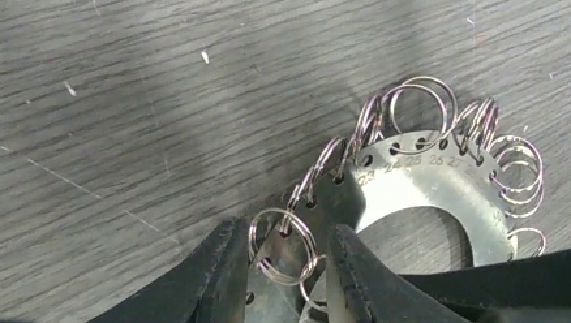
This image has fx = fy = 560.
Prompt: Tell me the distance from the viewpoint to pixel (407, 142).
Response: 7 inches

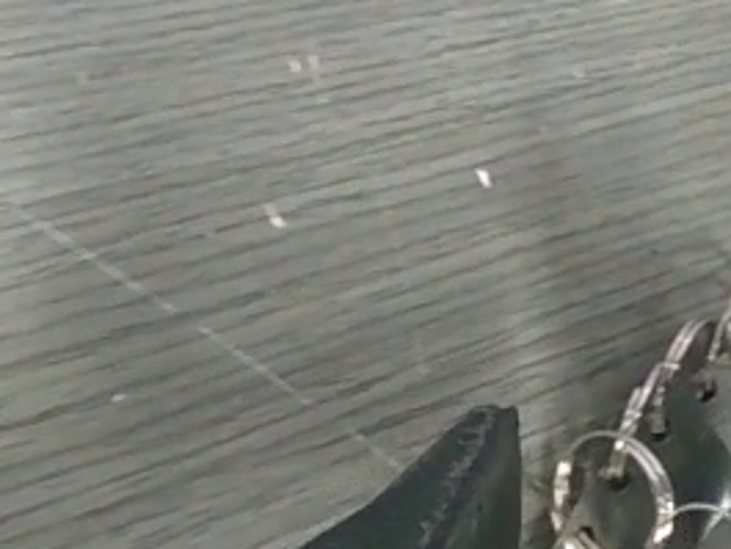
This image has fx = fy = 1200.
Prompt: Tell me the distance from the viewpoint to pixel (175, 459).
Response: 7 inches

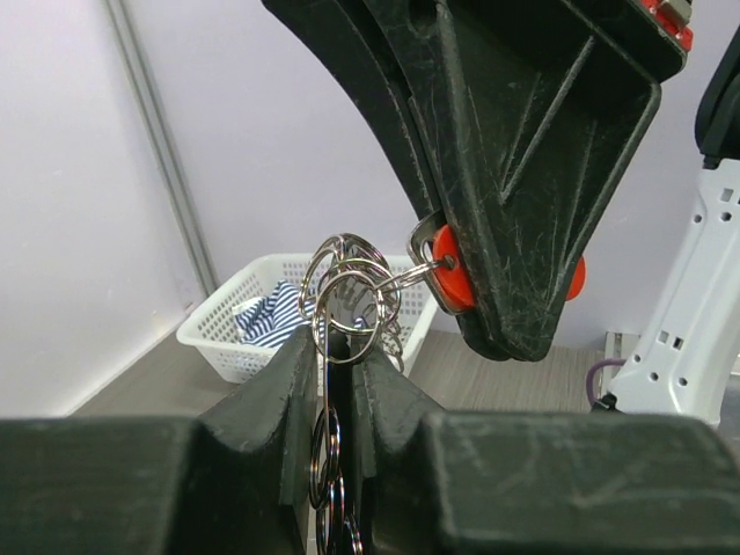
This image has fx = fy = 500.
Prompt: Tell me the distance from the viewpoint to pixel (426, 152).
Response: 5 inches

